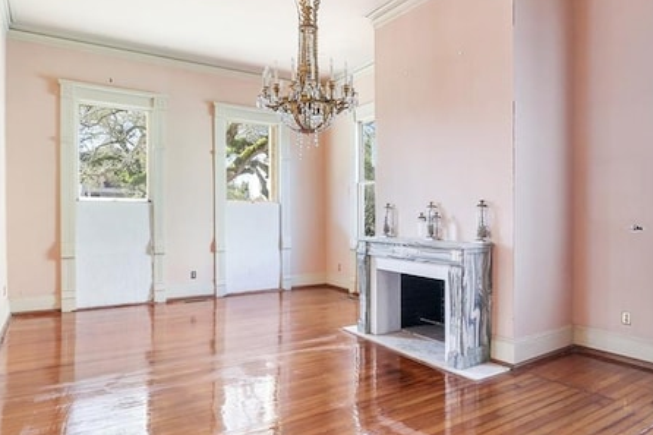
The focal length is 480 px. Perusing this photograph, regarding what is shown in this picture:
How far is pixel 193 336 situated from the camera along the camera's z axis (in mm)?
4767

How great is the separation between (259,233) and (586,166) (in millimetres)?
4690

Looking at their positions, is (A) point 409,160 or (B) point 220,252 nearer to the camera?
(A) point 409,160

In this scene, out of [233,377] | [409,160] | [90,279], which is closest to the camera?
[233,377]

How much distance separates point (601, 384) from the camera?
319cm

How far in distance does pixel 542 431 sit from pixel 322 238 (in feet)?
18.0

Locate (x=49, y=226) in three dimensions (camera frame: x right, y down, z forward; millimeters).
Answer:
(-3272, 109, 5939)

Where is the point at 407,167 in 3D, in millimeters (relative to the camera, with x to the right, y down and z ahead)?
(807, -487, 4657)

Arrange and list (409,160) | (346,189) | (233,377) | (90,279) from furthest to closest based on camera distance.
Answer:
(346,189) → (90,279) → (409,160) → (233,377)

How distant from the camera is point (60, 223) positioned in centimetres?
596

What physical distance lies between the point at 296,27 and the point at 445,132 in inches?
94.3

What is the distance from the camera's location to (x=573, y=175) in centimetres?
397

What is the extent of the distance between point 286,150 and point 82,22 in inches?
119

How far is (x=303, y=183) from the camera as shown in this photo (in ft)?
25.1

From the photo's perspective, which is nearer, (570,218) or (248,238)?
(570,218)

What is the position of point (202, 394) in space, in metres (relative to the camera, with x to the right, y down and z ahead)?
(-0.82, 1.19, 3.25)

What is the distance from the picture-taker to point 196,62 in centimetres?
675

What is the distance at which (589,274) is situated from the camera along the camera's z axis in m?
3.87

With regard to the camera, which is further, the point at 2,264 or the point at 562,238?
the point at 2,264

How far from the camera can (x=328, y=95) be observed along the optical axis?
12.0 feet

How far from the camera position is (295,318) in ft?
18.0

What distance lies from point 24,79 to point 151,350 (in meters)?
3.72

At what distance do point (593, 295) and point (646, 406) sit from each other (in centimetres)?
119
